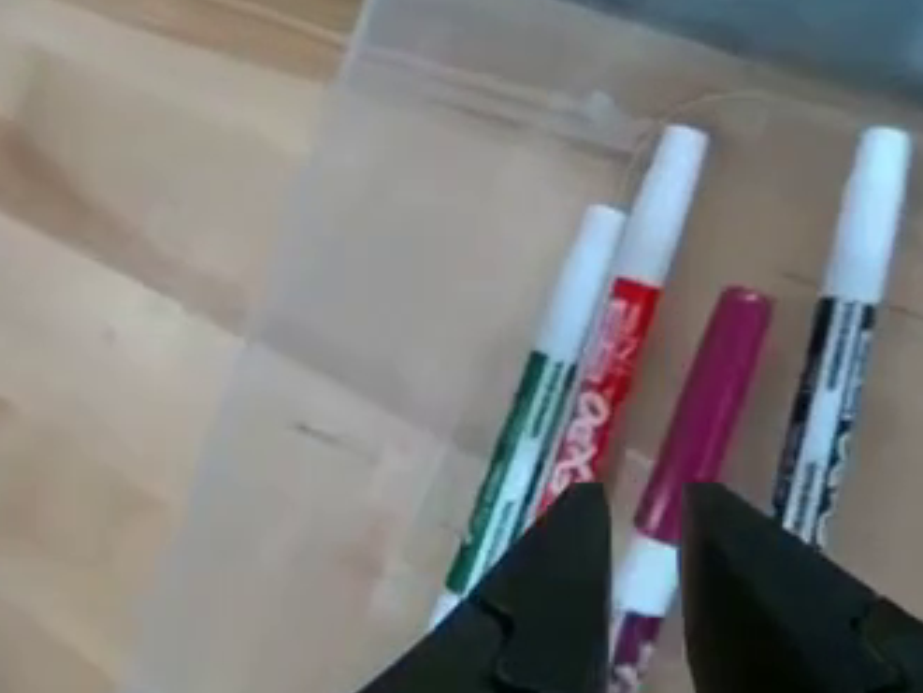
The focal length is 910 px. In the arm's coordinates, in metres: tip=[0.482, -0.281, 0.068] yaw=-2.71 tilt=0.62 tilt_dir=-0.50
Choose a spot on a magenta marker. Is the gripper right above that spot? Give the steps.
Magenta marker: at (708, 405)
Where the gripper would land: (762, 500)
Offset right in the image ~ -0.005 m
Offset up in the image ~ 0.017 m
Image right, in the arm's axes = (cos(yaw), sin(yaw)) = (cos(-2.71), sin(-2.71)) = (-0.908, -0.418)
Image up, in the arm's axes = (-sin(yaw), cos(yaw)) = (0.418, -0.908)
Move = offset right * image right + offset up * image up = -0.005 * (-0.908, -0.418) + 0.017 * (0.418, -0.908) = (0.012, -0.013) m
New position = tip + move = (0.482, -0.281) + (0.012, -0.013) = (0.494, -0.294) m
Length of the move = sqrt(0.012**2 + (-0.013)**2) = 0.018 m
Lined up (within 0.02 m)? 0.018 < 0.02, so yes
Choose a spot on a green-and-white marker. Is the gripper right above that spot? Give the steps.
Green-and-white marker: at (526, 439)
Where the gripper would land: (762, 500)
Offset right in the image ~ -0.040 m
Offset up in the image ~ 0.012 m
Image right, in the arm's axes = (cos(yaw), sin(yaw)) = (cos(-2.71), sin(-2.71)) = (-0.908, -0.418)
Image up, in the arm's axes = (-sin(yaw), cos(yaw)) = (0.418, -0.908)
Move = offset right * image right + offset up * image up = -0.040 * (-0.908, -0.418) + 0.012 * (0.418, -0.908) = (0.041, 0.006) m
New position = tip + move = (0.482, -0.281) + (0.041, 0.006) = (0.523, -0.275) m
Length of the move = sqrt(0.041**2 + 0.006**2) = 0.041 m
Lined up (within 0.02 m)? 0.041 >= 0.02, so no
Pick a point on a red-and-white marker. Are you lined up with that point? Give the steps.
Red-and-white marker: at (629, 312)
Where the gripper would land: (762, 500)
Offset right in the image ~ -0.020 m
Offset up in the image ~ 0.035 m
Image right, in the arm's axes = (cos(yaw), sin(yaw)) = (cos(-2.71), sin(-2.71)) = (-0.908, -0.418)
Image up, in the arm's axes = (-sin(yaw), cos(yaw)) = (0.418, -0.908)
Move = offset right * image right + offset up * image up = -0.020 * (-0.908, -0.418) + 0.035 * (0.418, -0.908) = (0.033, -0.023) m
New position = tip + move = (0.482, -0.281) + (0.033, -0.023) = (0.515, -0.304) m
Length of the move = sqrt(0.033**2 + (-0.023)**2) = 0.040 m
Lined up (within 0.02 m)? 0.040 >= 0.02, so no
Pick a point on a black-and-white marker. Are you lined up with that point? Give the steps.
Black-and-white marker: at (845, 312)
Where the gripper would land: (762, 500)
Offset right in the image ~ 0.017 m
Offset up in the image ~ 0.033 m
Image right, in the arm's axes = (cos(yaw), sin(yaw)) = (cos(-2.71), sin(-2.71)) = (-0.908, -0.418)
Image up, in the arm's axes = (-sin(yaw), cos(yaw)) = (0.418, -0.908)
Move = offset right * image right + offset up * image up = 0.017 * (-0.908, -0.418) + 0.033 * (0.418, -0.908) = (-0.002, -0.037) m
New position = tip + move = (0.482, -0.281) + (-0.002, -0.037) = (0.480, -0.318) m
Length of the move = sqrt((-0.002)**2 + (-0.037)**2) = 0.037 m
Lined up (within 0.02 m)? 0.037 >= 0.02, so no
